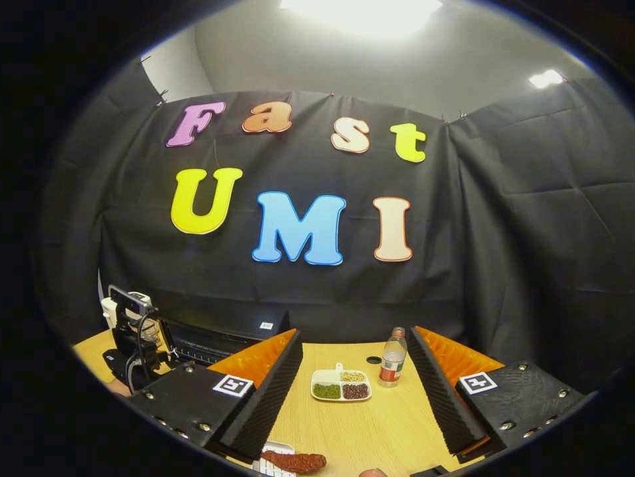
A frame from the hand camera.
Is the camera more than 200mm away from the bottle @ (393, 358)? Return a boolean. true
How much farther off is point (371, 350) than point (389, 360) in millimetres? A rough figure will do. From the viewpoint, point (371, 350) is farther than point (389, 360) by approximately 209mm.
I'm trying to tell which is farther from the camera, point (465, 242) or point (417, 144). For point (465, 242) versus point (417, 144), the deeper object is point (417, 144).
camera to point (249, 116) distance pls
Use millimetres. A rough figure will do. The camera is separated from point (249, 116) by 837mm.
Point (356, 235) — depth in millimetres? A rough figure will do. The distance from the camera to point (356, 235) comes out to 804mm.
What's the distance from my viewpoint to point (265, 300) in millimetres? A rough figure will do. Point (265, 300) appears at a camera distance of 769mm.
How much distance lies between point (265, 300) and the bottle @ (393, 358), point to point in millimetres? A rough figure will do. Between point (265, 300) and the bottle @ (393, 358), the distance is 522mm.
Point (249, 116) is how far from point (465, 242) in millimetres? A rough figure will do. Taking depth into account, point (465, 242) and point (249, 116) are 1211mm apart.
